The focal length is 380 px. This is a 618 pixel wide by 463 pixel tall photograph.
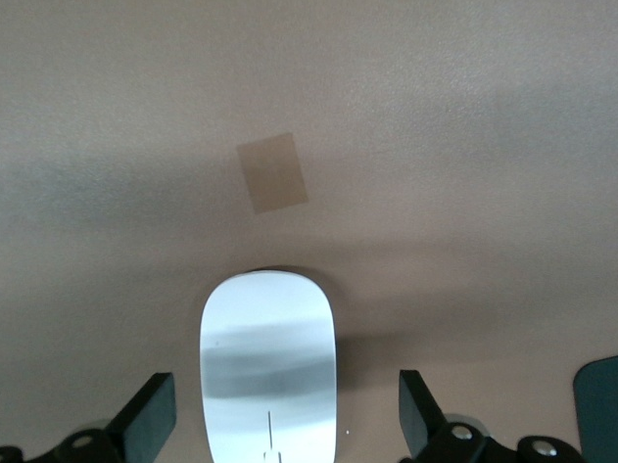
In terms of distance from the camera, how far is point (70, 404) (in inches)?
7.33

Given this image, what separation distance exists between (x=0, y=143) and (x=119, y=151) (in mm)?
49

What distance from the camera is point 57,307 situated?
17.5 centimetres

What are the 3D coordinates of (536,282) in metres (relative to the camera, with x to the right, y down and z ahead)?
(0.106, 0.024, 0.175)

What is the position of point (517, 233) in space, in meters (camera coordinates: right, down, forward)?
(0.094, 0.001, 0.169)

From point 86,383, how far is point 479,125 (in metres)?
0.217

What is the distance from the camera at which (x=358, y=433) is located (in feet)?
0.629

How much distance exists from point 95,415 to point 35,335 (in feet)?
0.162

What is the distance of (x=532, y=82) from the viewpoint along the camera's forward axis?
15.5 centimetres

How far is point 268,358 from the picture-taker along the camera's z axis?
0.161 meters

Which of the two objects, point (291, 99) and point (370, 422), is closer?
point (291, 99)

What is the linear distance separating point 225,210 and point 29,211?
0.085 meters

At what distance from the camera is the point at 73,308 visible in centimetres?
17.5

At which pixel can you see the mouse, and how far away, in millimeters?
[268, 374], 162 millimeters

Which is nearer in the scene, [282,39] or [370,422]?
[282,39]

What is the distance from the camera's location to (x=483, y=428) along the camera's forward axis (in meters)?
0.192

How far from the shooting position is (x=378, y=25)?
0.150 m
